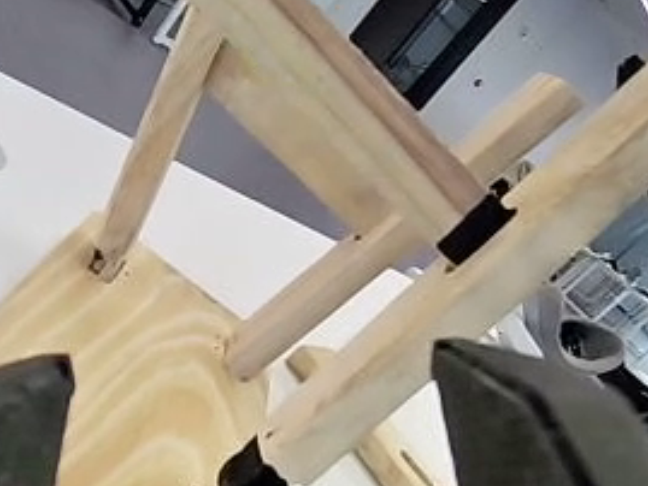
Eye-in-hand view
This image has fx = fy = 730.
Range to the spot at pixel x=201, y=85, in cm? 34.1 centimeters
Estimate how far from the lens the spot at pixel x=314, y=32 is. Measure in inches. 10.1 inches
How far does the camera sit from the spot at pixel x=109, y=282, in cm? 36.0 centimeters
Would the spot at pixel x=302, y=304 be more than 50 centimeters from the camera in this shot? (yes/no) no
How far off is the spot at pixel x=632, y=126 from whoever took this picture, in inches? 8.9 inches
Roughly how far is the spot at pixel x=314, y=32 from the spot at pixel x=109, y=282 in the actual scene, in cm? 17.1 centimeters
